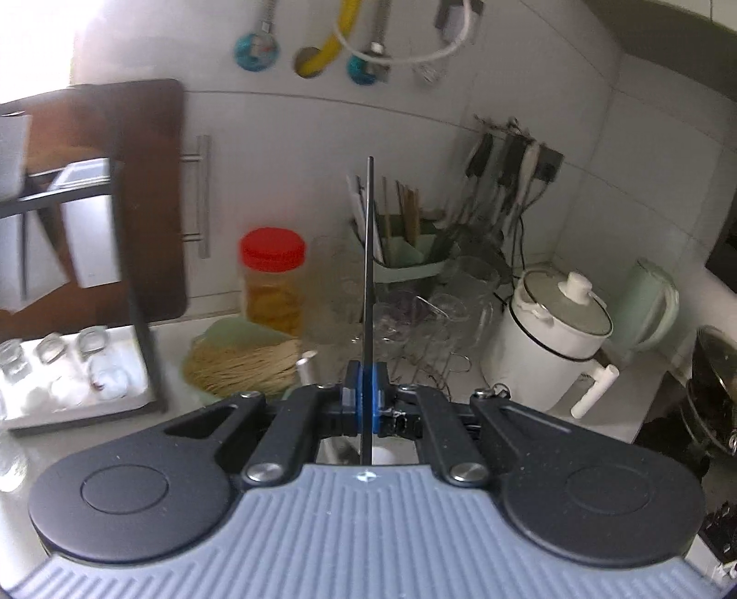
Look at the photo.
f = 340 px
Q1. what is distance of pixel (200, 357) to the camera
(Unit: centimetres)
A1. Looks like 38.5 centimetres.

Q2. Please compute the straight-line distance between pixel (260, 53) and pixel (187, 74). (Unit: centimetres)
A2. Estimated: 9.1 centimetres.

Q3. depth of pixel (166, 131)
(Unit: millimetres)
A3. 312 millimetres, roughly.

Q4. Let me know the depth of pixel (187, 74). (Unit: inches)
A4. The depth is 12.0 inches.

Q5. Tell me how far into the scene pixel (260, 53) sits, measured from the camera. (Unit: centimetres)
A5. The depth is 32.4 centimetres.

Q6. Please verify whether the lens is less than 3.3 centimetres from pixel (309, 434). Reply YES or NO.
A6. NO

